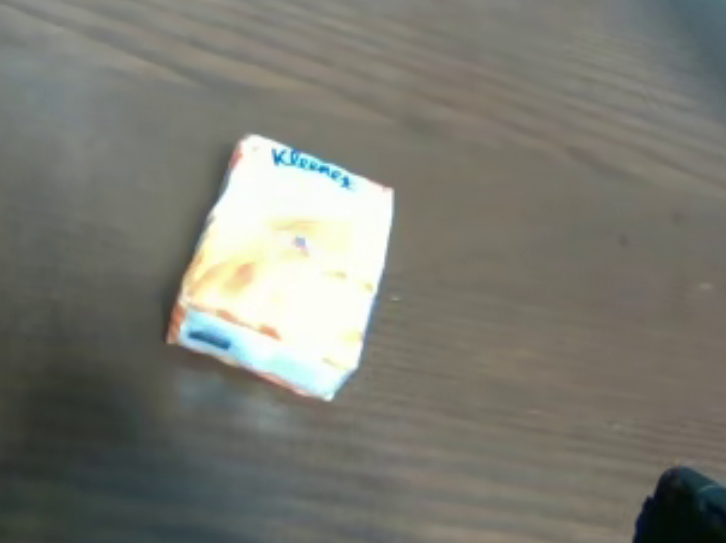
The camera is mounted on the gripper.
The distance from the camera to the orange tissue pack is 21.9 cm.
